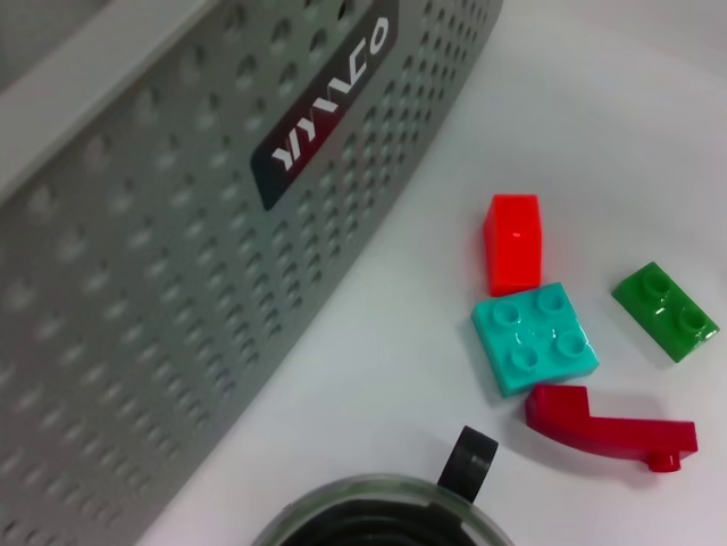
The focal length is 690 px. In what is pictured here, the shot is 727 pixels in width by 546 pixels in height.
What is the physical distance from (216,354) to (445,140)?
0.474 ft

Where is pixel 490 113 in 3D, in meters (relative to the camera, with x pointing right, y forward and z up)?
(0.054, 0.278, 0.066)

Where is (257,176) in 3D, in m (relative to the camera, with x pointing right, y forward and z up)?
(-0.020, 0.139, 0.020)

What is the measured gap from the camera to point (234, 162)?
0.422ft

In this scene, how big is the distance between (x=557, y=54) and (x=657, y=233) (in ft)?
0.295

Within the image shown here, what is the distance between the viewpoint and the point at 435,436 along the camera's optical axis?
0.724 feet

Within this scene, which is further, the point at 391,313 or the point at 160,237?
the point at 391,313

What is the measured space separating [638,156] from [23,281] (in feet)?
0.773

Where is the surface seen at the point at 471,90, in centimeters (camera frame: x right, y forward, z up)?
(4.7, 28.3, 7.6)

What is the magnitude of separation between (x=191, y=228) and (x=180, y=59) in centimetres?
3.6

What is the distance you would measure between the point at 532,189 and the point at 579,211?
1.9 cm

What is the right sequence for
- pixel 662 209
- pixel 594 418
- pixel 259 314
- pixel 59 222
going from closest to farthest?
1. pixel 59 222
2. pixel 259 314
3. pixel 594 418
4. pixel 662 209

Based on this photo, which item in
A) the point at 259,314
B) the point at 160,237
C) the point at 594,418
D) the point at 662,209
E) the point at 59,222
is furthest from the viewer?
the point at 662,209

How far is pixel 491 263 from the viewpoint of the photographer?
0.240 m

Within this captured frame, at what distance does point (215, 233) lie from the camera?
0.136 meters

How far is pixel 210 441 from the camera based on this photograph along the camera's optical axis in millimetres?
202

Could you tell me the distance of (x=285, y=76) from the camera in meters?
0.129

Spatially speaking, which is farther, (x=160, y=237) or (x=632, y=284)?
(x=632, y=284)

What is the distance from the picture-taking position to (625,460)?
217 mm

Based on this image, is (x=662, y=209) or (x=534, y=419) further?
(x=662, y=209)

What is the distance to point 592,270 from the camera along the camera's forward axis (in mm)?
247

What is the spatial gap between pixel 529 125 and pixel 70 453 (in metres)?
0.209

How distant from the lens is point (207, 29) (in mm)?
102
